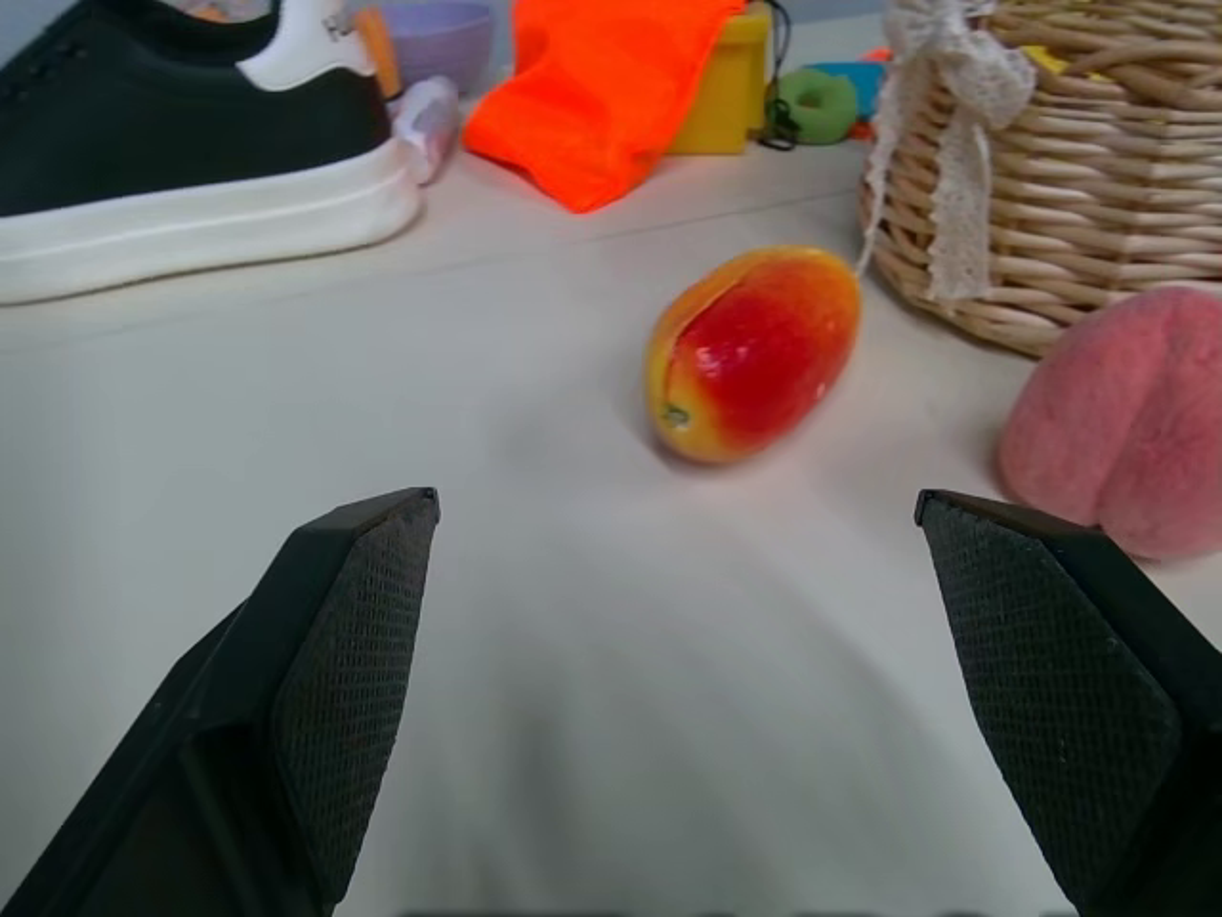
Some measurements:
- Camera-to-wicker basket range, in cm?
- 23.1 centimetres
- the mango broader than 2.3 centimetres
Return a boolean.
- true
